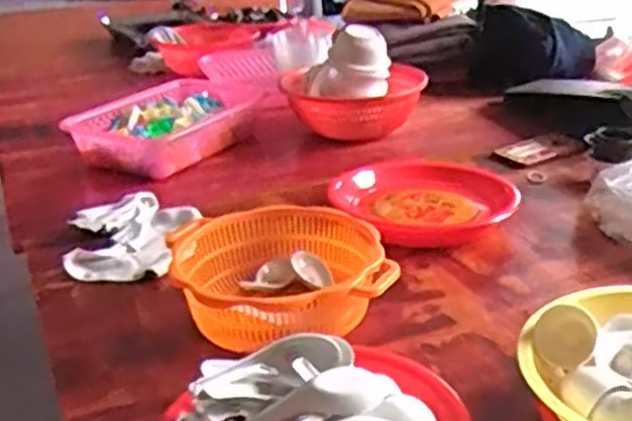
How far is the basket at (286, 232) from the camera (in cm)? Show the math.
Endpoints: (185, 305), (401, 268)
Physical span: about 24.0 cm
Apparent span = sqrt((401 - 185)^2 + (305 - 268)^2) = 219 px
Focal length: about 800 px
Distance from the camera = focal length * physical span / apparent span = 800 * 24.0 / 219 = 87.7 cm
